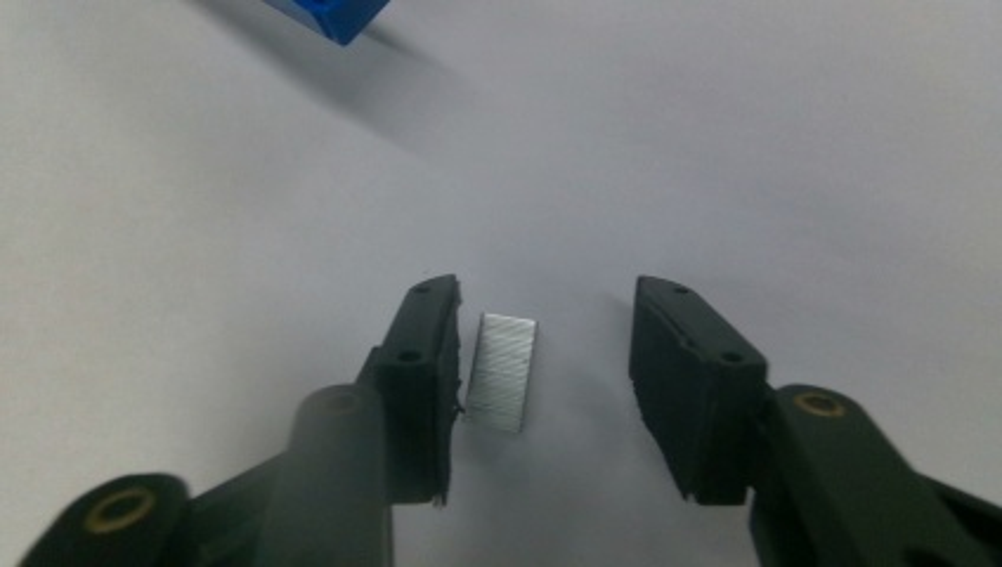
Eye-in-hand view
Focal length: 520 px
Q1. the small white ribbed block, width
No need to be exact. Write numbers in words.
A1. twelve millimetres

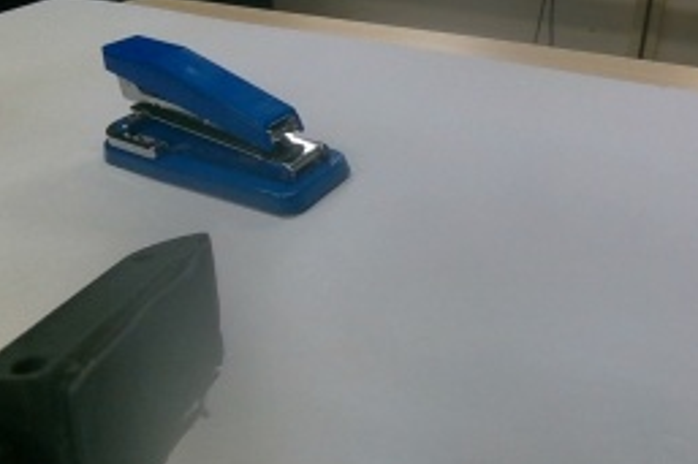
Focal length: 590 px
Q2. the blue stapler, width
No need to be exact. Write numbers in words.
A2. fifty-seven millimetres

